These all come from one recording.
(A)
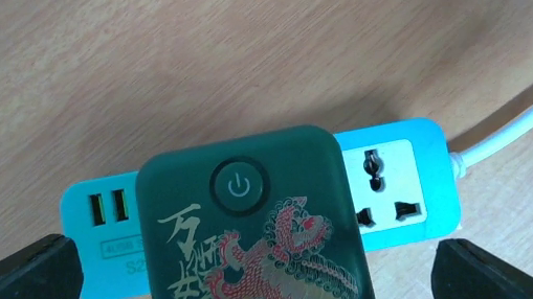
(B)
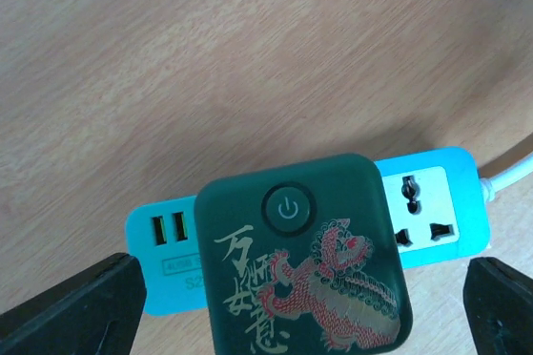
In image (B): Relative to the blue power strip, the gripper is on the left.
